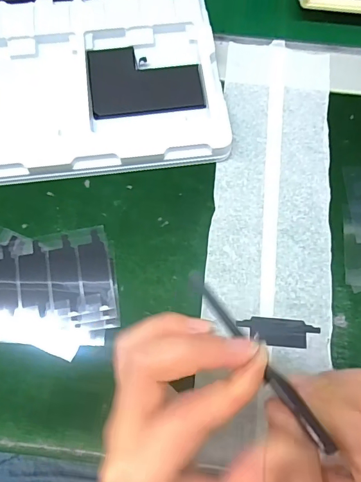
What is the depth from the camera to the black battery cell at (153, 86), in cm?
33.3
